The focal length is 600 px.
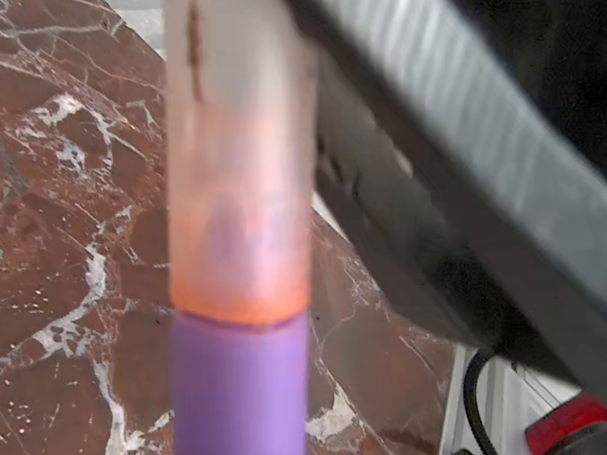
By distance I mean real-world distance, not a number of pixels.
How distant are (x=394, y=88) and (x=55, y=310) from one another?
30.1cm

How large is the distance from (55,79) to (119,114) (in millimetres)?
54

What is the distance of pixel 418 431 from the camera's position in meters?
0.467

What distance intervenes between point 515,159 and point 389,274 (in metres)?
0.041

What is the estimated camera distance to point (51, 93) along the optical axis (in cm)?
44.2

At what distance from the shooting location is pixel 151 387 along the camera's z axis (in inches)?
12.71

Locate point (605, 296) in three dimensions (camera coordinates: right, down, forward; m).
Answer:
(0.031, 0.007, 0.066)

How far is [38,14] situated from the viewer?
50.4cm

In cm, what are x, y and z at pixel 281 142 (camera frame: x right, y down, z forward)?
(-0.2, -0.7, 5.6)

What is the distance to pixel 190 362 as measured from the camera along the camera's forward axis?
59 mm

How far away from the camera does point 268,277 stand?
0.058 m

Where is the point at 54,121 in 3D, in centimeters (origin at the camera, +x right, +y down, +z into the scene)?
(-18.1, -7.1, 42.2)

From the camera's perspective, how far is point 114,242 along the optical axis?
14.93 inches

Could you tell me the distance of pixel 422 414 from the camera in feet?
1.597

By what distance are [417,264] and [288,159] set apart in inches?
1.78

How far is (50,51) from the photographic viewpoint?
476 millimetres
